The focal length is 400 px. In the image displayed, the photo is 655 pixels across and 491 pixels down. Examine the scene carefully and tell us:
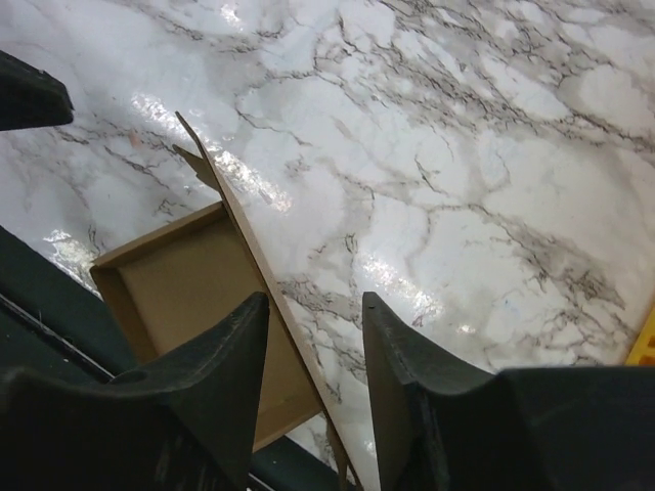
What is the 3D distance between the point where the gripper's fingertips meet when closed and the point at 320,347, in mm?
119

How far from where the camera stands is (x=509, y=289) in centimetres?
27.7

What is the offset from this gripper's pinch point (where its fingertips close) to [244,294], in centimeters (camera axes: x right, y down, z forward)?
(-4.9, 1.0, 10.6)

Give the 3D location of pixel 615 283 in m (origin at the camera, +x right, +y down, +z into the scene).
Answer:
(0.205, 0.026, 0.286)

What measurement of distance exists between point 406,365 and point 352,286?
0.607ft

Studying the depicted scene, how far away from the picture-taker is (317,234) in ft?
0.868

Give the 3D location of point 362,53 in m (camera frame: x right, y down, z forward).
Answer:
(0.023, -0.135, 0.278)

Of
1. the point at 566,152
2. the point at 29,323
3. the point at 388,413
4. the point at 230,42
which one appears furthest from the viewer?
the point at 566,152

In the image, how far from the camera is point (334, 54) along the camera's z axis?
0.276 metres

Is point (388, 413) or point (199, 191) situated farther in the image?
point (199, 191)

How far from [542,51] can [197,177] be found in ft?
0.872

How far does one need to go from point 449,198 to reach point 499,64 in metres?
0.108

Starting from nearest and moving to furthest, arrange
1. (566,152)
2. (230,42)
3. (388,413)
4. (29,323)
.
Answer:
(388,413) < (29,323) < (230,42) < (566,152)

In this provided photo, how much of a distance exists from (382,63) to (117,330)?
0.816ft

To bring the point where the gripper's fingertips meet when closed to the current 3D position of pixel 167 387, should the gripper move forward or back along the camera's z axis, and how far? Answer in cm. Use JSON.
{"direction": "back", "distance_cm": 8.1}

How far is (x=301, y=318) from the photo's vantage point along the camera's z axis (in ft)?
0.850

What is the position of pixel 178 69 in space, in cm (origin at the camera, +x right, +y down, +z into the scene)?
(-10.0, -11.8, 26.3)

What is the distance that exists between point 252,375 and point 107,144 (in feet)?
0.694

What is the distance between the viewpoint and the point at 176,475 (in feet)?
0.211

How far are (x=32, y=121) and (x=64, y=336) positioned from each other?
0.183m

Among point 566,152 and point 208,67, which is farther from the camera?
point 566,152

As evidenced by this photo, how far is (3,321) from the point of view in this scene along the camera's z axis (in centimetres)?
24.0

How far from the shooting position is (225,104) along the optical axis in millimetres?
264

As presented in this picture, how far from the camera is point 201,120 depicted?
26.2cm

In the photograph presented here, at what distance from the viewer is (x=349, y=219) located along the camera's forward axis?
26.8cm

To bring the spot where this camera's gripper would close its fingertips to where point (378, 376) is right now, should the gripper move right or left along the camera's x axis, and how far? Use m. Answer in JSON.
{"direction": "right", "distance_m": 0.017}

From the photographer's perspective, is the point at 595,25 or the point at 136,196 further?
the point at 595,25
